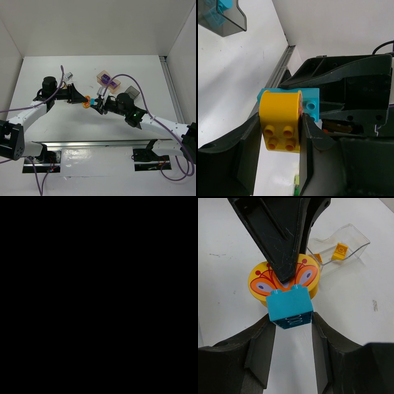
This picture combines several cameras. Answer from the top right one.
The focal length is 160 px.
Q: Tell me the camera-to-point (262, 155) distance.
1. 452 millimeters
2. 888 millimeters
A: 1.
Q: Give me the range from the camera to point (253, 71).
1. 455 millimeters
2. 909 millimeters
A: 1.
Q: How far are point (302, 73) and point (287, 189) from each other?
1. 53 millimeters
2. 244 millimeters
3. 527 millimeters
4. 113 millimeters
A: 3.
